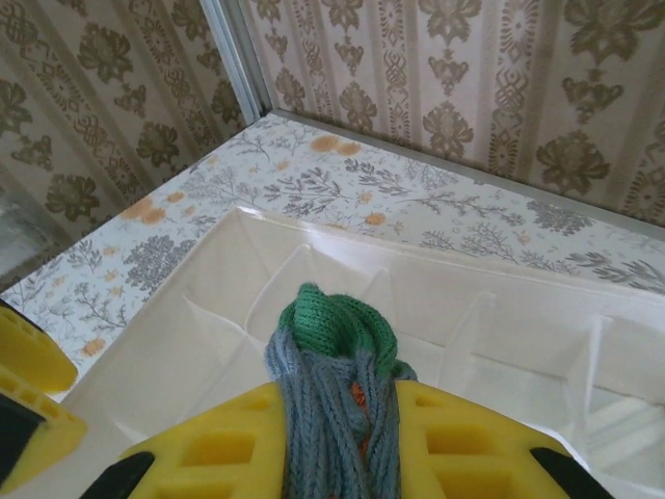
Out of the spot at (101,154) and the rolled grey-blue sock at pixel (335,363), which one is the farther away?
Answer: the spot at (101,154)
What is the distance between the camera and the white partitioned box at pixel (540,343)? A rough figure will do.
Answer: 25cm
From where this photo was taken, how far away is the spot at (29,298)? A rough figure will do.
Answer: 45cm
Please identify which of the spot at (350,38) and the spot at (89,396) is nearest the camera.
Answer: the spot at (89,396)
